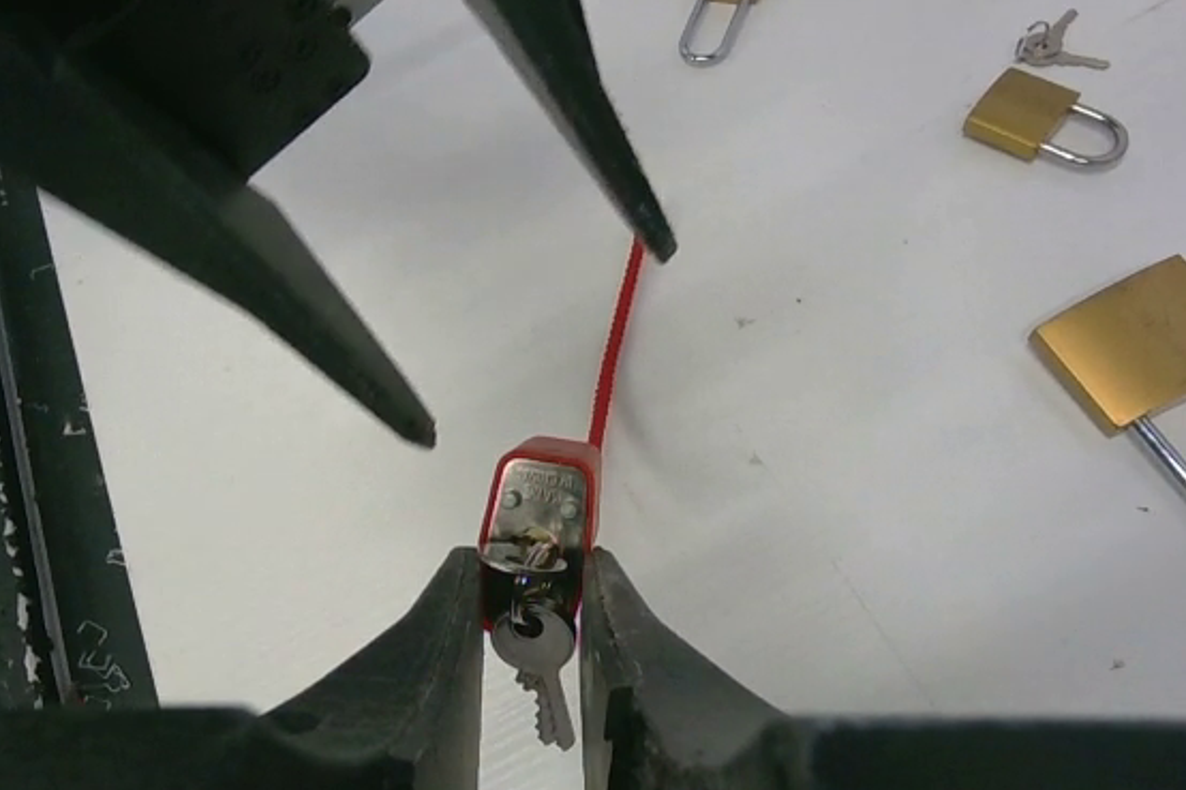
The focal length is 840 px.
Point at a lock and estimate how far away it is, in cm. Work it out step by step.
Location: (1024, 110)
Endpoints: (980, 99), (1122, 153)
Size in pixels = √((1122 − 980)² + (153 − 99)²) = 152 px
Real size ≈ 5.9 cm
Depth = focal length × real size / size in pixels = 840 × 5.9 / 152 = 32.6 cm
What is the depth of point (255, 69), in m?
0.166
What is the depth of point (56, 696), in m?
0.327
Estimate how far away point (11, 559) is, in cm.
34.8
